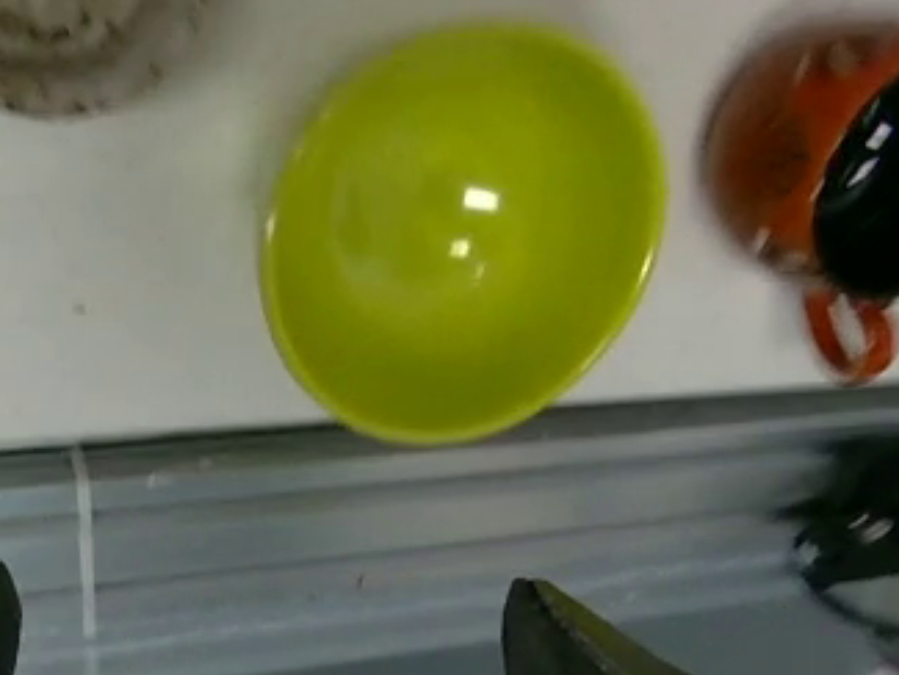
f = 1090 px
from the camera's view, the red-brown mug is, relative to the lime-green bowl at (466, 217), on the right.
Looking at the image, the red-brown mug is positioned relative to the lime-green bowl at (466, 217) in this vertical direction: up.
